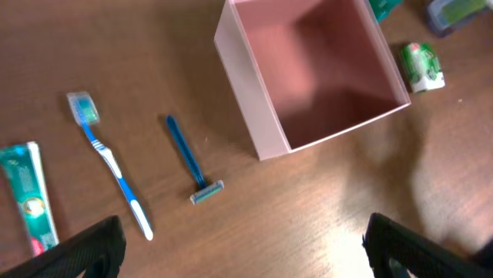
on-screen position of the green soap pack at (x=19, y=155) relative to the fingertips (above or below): above
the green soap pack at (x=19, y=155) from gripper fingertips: 0.300 m
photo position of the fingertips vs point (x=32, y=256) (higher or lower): higher
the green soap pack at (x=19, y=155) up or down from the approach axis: down
